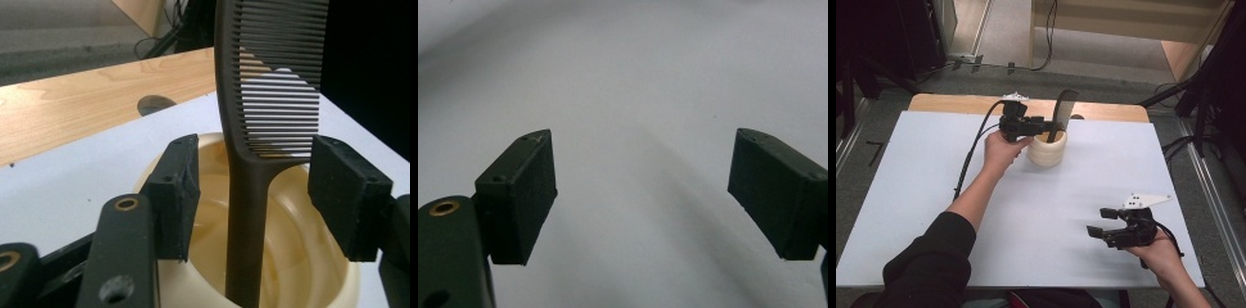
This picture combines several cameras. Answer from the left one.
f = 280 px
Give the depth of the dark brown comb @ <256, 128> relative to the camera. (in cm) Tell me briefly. 11.5cm from the camera.
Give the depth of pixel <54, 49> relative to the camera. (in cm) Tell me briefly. 138.5cm from the camera.
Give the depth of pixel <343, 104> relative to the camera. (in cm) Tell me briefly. 103.6cm from the camera.
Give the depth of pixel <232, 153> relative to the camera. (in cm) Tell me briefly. 11.4cm from the camera.
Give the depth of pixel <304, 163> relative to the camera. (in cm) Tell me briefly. 12.5cm from the camera.
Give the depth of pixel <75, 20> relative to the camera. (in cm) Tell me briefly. 159.7cm from the camera.
